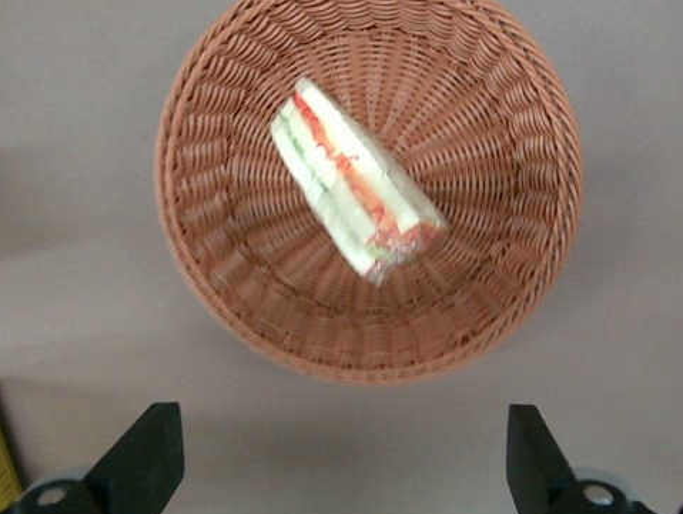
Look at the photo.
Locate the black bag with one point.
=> Not in this picture.
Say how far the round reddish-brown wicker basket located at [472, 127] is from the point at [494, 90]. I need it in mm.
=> 30
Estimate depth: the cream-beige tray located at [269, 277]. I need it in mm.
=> Cream-beige tray not found.
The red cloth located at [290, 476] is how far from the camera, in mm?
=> Not visible.
